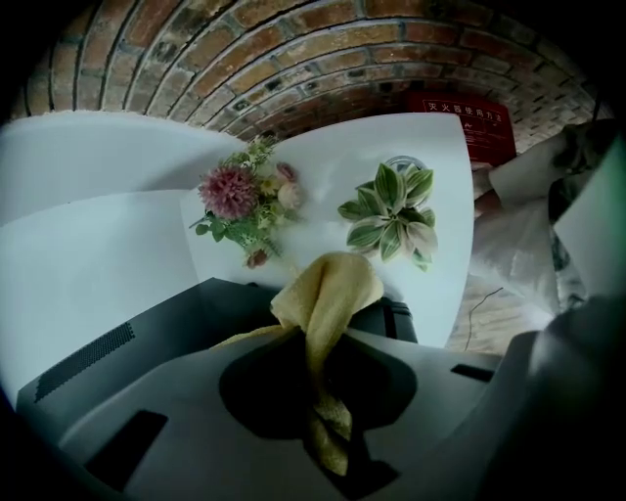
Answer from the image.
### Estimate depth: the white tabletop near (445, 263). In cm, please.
approx. 15.8 cm

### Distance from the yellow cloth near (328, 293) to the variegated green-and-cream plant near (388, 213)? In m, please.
approx. 0.081 m

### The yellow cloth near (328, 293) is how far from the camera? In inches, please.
approx. 3.7 in

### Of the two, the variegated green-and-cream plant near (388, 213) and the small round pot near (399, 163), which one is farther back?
the small round pot

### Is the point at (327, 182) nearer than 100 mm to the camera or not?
no

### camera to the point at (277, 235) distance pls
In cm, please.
approx. 23.3 cm

